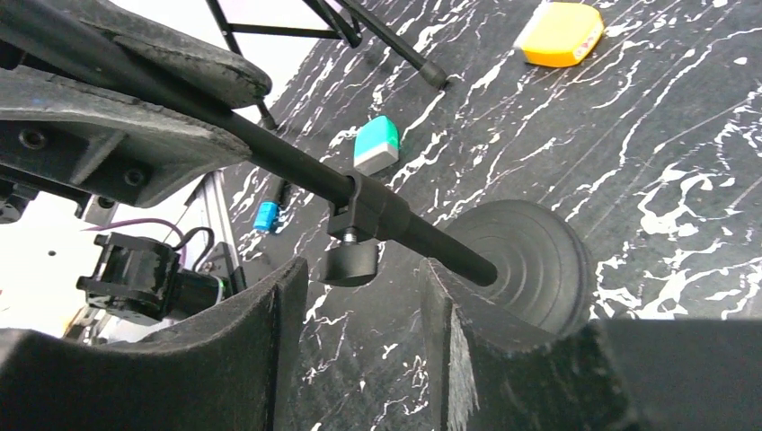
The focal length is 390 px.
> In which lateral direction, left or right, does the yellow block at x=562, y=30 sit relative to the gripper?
Right.
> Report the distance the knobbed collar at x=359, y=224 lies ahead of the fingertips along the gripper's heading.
1.2 cm.
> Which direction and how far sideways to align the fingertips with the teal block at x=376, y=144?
Right: 0.5 cm.
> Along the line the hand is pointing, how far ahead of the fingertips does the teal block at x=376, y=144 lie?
21.3 cm.
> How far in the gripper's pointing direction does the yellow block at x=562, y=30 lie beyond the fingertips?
20.0 cm.
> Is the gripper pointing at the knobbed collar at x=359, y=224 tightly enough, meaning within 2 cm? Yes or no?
Yes.
